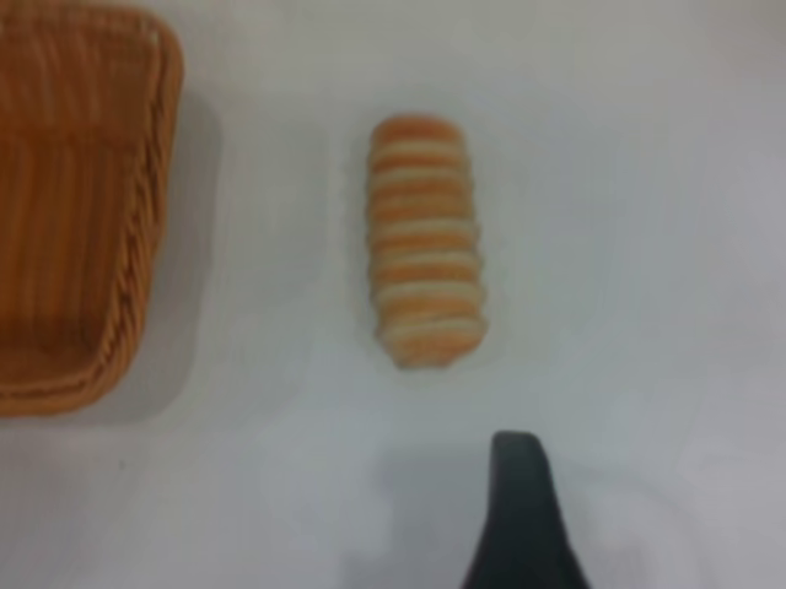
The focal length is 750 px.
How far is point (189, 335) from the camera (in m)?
0.411
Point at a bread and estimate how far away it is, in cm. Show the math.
Location: (424, 273)
Opposite edges: (410, 116), (435, 365)
Size in the image = √((435 − 410)² + (365 − 116)²) = 250 px
Actual size ≈ 14.0 cm
Distance from the camera = focal length × actual size ÷ size in the image = 750 × 14.0 ÷ 250 = 42.0 cm
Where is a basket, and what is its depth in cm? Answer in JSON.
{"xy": [91, 74], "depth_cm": 39.0}
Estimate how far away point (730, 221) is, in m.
0.457
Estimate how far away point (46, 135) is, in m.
0.423
